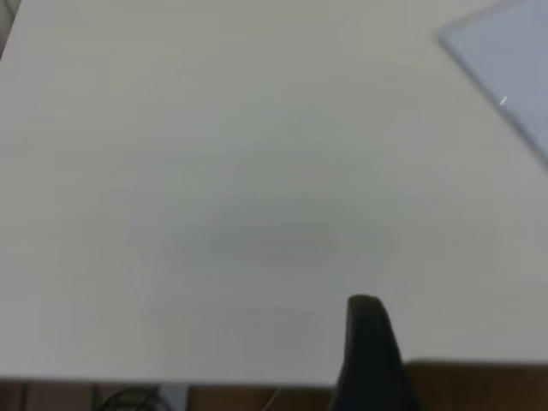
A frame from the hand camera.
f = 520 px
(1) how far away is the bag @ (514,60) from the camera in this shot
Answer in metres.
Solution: 0.61 metres.
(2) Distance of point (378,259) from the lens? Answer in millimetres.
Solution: 500 millimetres.
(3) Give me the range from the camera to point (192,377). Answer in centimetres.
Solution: 45 centimetres.
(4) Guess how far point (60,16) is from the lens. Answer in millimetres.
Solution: 619 millimetres.
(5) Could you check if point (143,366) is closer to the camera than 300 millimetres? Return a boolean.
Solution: False
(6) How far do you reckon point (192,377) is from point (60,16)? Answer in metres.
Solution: 0.45 metres.
